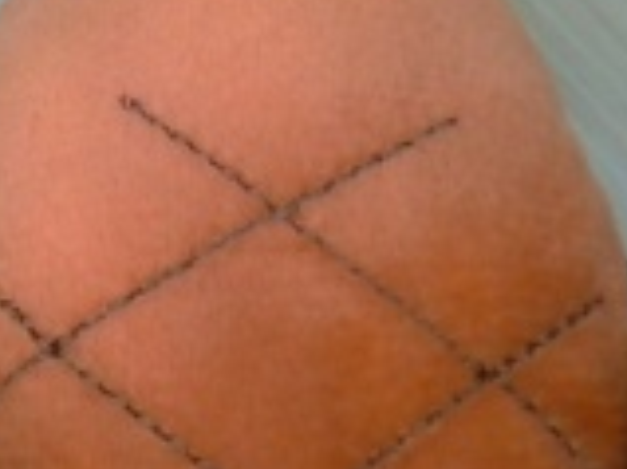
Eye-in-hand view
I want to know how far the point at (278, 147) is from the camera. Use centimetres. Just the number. 6.8
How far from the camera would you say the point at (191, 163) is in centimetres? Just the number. 6.7
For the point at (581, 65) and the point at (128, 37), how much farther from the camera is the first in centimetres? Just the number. 10.9
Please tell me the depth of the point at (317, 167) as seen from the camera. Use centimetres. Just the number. 6.8
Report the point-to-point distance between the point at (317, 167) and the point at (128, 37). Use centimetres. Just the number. 1.9
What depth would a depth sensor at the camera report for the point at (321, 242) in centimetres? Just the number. 6.7
